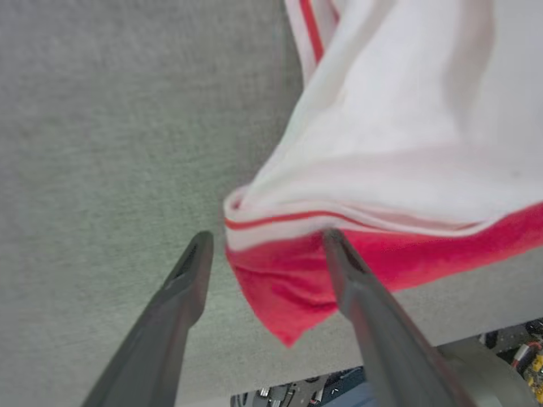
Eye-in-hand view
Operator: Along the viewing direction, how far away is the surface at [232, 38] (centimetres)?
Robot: about 9.8 cm
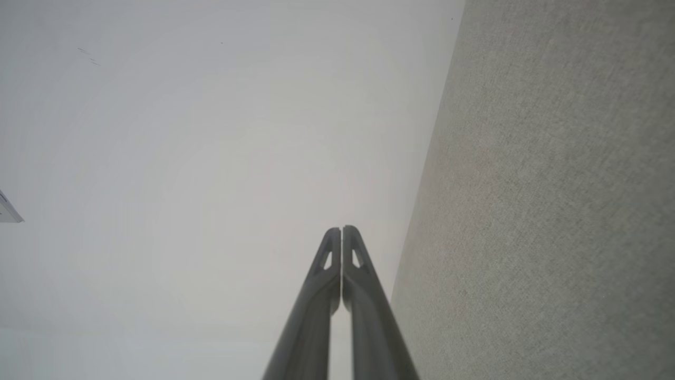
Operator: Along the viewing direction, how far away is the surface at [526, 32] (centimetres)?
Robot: about 18.3 cm
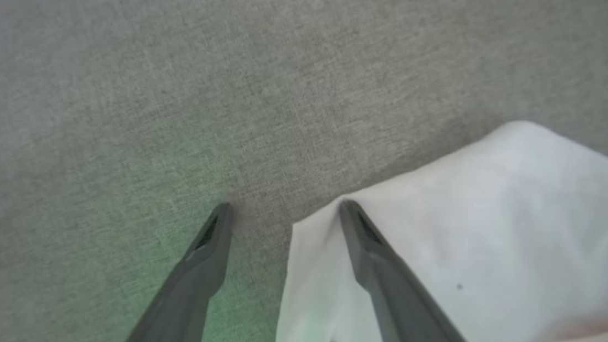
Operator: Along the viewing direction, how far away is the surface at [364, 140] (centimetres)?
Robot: about 10.6 cm
